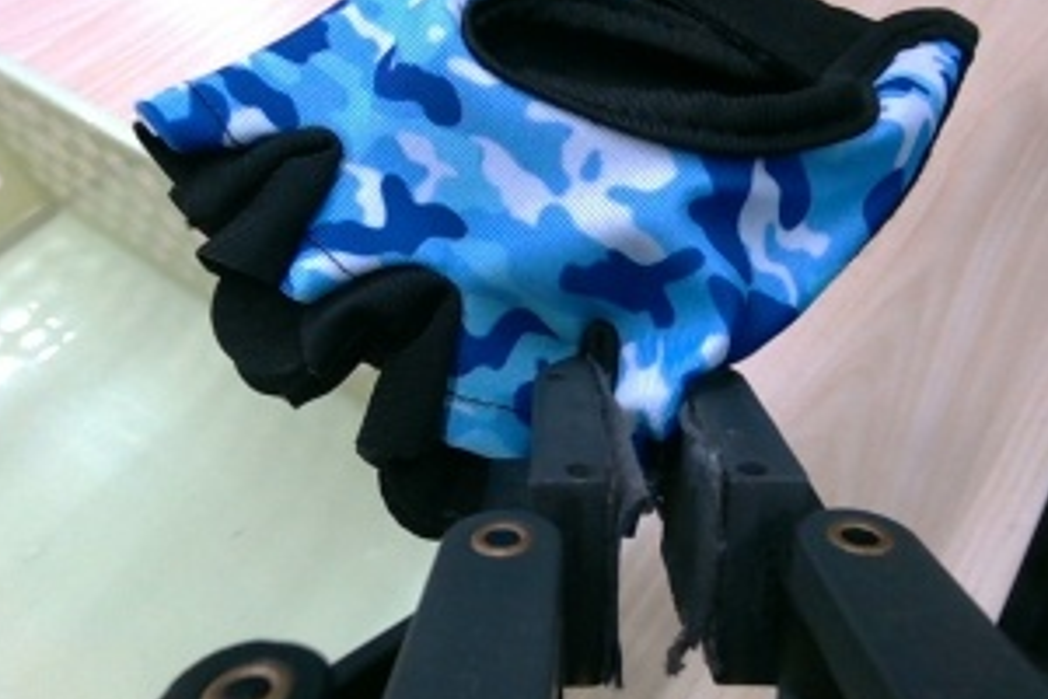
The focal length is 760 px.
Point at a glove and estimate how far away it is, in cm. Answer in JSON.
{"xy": [574, 138], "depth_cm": 8.6}
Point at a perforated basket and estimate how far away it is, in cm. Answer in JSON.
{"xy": [106, 519], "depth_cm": 23.6}
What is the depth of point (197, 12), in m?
0.38
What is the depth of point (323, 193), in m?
0.09
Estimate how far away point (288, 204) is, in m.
0.09
